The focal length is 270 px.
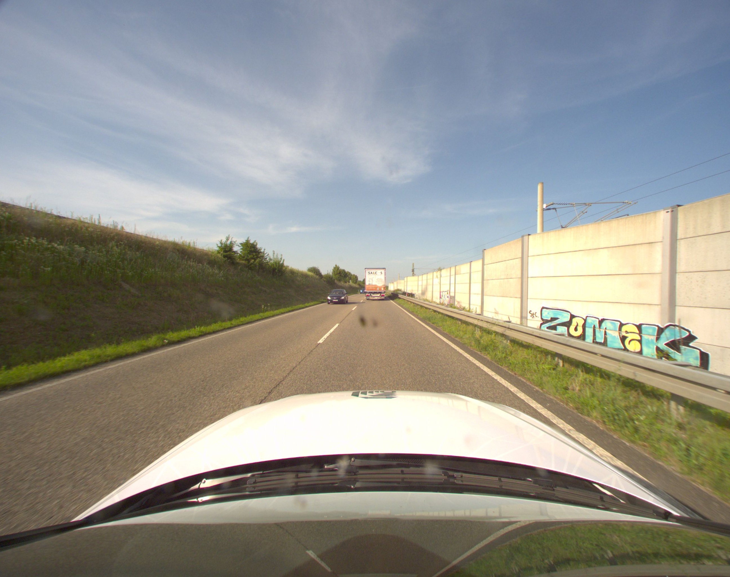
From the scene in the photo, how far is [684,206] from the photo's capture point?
8.22 m

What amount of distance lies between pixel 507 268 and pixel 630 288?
230 inches

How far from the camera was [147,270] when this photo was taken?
13856mm

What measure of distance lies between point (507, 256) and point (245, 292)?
60.7 ft

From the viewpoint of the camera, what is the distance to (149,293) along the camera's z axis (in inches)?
498

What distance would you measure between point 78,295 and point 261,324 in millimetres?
6126

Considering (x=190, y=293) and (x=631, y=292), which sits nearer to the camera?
(x=631, y=292)

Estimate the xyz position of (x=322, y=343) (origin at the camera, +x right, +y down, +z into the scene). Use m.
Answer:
(-1.32, 1.52, 7.50)

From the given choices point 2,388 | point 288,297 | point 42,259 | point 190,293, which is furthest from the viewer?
point 288,297

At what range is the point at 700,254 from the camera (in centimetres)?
779

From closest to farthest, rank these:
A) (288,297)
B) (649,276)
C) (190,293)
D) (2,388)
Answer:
(2,388), (649,276), (190,293), (288,297)

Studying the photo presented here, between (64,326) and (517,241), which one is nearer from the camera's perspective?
(64,326)

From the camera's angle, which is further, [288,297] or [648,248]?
[288,297]

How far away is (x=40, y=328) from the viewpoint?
7.54m

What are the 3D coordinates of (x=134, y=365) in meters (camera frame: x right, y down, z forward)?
(-4.64, 1.53, 5.38)

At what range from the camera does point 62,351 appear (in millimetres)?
7031

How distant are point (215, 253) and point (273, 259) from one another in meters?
10.6

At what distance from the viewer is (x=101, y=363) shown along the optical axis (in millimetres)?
5549

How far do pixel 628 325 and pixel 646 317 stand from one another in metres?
0.58

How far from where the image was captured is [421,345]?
7.28 meters

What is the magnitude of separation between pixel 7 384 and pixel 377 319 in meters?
10.8

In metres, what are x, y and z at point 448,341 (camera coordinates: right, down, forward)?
(2.19, 1.51, 7.67)

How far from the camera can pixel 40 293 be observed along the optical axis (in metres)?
8.62
